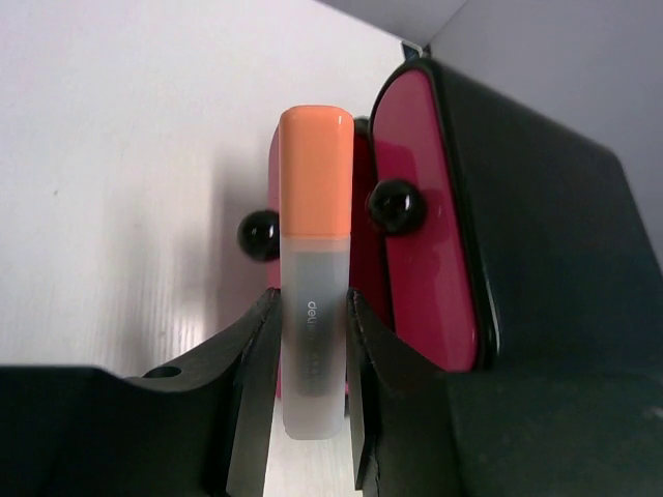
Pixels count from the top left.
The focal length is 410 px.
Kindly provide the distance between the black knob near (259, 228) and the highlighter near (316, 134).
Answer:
About 4.1 inches.
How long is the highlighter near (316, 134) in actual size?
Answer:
About 4.5 inches.
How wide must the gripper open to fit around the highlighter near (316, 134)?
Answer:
About 0.9 inches.
